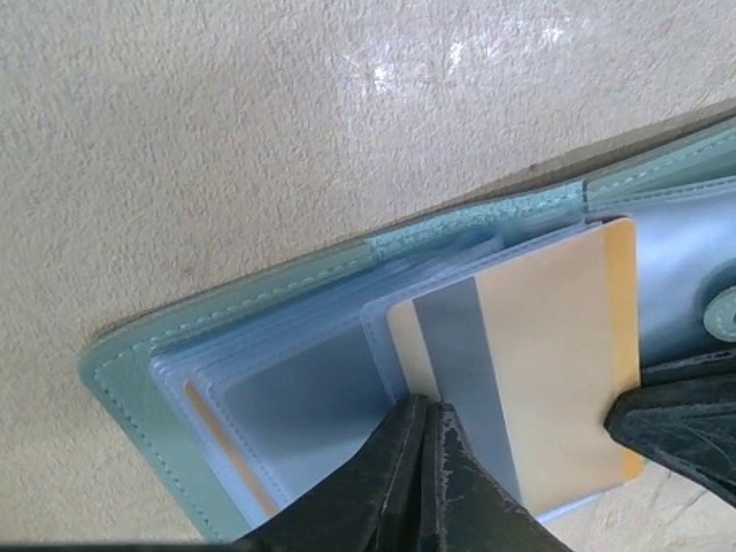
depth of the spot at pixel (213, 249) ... 131 millimeters.
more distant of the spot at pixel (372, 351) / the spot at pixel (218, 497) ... The spot at pixel (218, 497).
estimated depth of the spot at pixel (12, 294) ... 128 millimeters.
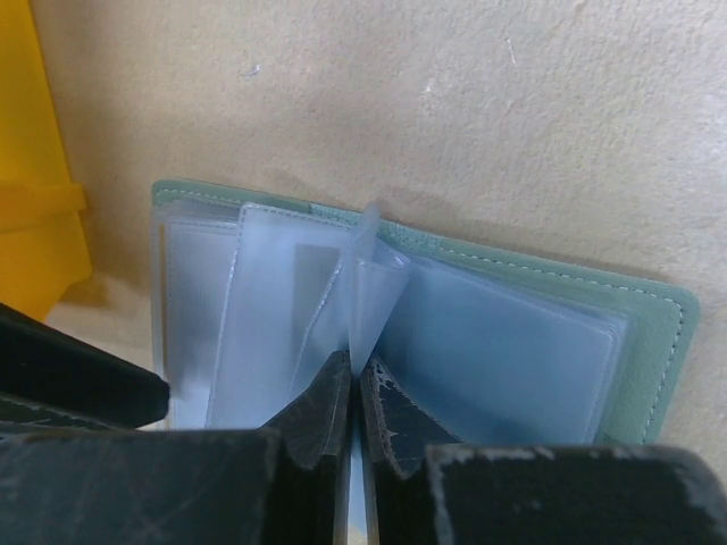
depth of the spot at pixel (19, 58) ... 170 millimeters.
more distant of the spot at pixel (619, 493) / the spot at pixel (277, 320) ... The spot at pixel (277, 320).
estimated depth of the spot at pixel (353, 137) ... 138 millimeters.
